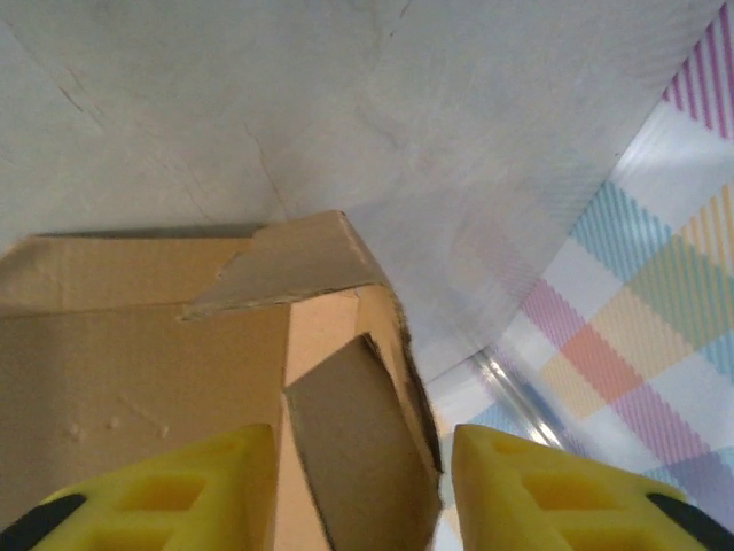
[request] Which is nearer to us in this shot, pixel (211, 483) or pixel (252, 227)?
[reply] Going with pixel (211, 483).
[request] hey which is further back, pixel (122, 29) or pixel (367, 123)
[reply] pixel (367, 123)
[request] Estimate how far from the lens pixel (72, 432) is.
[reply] 7.1 in, roughly.
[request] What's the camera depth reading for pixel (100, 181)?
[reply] Somewhere near 5.9 in.
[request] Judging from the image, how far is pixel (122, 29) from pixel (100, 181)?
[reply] About 2.0 in.
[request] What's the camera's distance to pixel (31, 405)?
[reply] Its depth is about 6.7 in.
